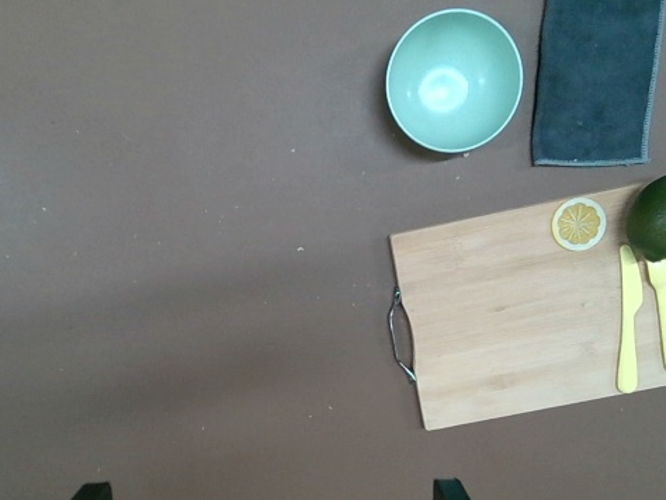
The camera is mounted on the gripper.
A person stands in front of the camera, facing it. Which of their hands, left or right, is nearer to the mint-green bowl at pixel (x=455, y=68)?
left
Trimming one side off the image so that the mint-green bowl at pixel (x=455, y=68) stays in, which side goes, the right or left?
left
